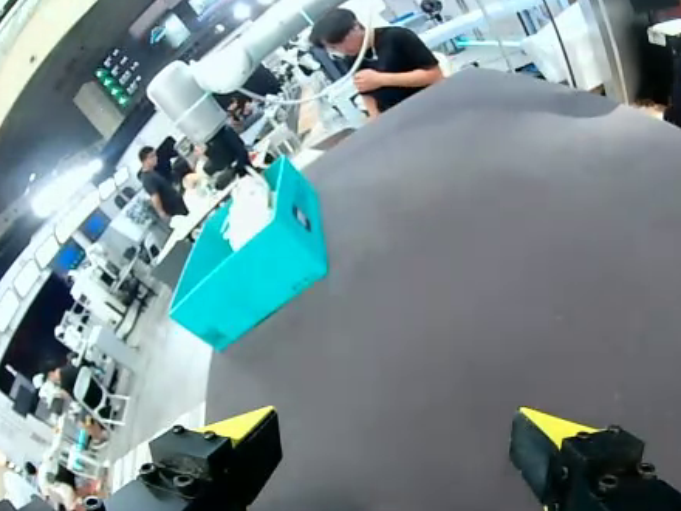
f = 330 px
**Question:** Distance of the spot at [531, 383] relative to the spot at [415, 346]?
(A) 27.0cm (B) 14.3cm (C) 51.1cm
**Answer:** B

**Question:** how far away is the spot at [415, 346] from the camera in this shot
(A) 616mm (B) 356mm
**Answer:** B

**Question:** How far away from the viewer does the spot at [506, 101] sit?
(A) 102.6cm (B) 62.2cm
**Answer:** B

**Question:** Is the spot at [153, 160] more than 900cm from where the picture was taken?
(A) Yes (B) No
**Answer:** B

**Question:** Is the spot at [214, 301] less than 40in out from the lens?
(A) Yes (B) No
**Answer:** A

